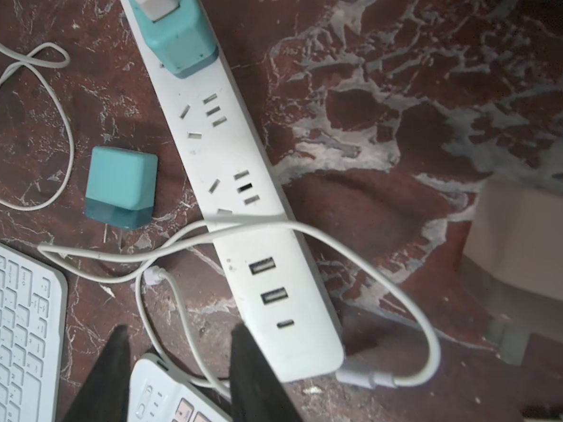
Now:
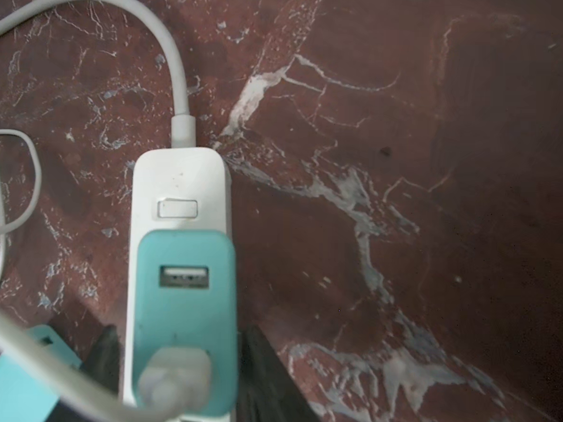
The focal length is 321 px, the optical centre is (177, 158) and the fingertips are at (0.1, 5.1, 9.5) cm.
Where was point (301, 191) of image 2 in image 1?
out of view
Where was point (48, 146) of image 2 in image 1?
[64, 41]
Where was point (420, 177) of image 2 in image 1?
out of view
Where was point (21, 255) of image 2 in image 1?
[79, 121]
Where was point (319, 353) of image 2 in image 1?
[287, 43]
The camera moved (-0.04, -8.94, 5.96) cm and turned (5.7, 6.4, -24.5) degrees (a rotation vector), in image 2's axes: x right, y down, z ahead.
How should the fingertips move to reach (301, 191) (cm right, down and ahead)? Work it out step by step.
In image 1: out of view, so can't triangulate
Estimated depth ≈ 14.5 cm
Right of the camera = (x − centre x) × depth / focal length = (301 − 177) × 14.5 / 321 = 5.6 cm
Down from the camera = (y − centre y) × depth / focal length = (191 − 158) × 14.5 / 321 = 1.5 cm
Offset = (right, down, depth) − fingertips = (5.6, 1.5, 14.5) − (0.1, 5.1, 9.5) = (5.5, -3.6, 5.0) cm
Between the fingers? no
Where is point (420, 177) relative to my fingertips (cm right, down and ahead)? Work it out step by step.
In image 1: out of view, so can't triangulate
Estimated depth ≈ 13.2 cm
Right of the camera = (x − centre x) × depth / focal length = (420 − 177) × 13.2 / 321 = 10.0 cm
Down from the camera = (y − centre y) × depth / focal length = (177 − 158) × 13.2 / 321 = 0.8 cm
Offset = (right, down, depth) − fingertips = (10.0, 0.8, 13.2) − (0.1, 5.1, 9.5) = (9.9, -4.3, 3.7) cm
Between the fingers? no
